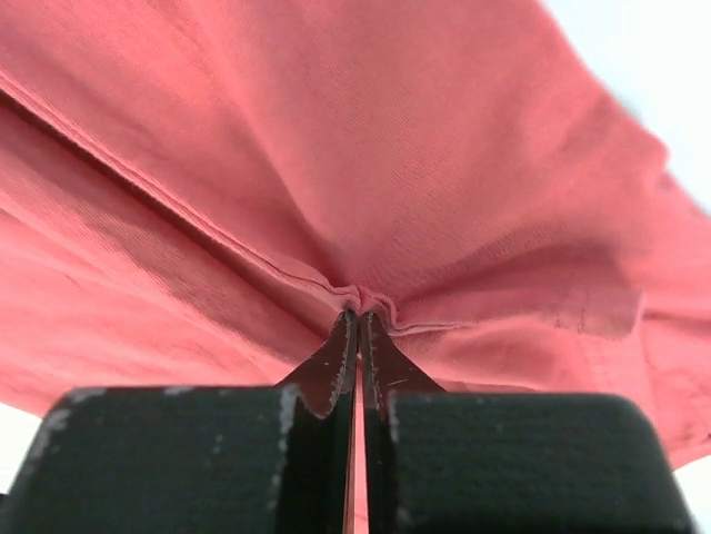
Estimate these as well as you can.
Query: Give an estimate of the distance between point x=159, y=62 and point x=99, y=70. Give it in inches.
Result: 0.8 in
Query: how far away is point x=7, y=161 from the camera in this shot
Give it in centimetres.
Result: 13.9 cm
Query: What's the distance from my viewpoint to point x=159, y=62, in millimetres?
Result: 137 mm
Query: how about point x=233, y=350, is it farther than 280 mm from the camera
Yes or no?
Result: No
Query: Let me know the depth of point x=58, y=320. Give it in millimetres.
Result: 184 mm
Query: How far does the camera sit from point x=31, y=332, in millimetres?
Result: 187 mm
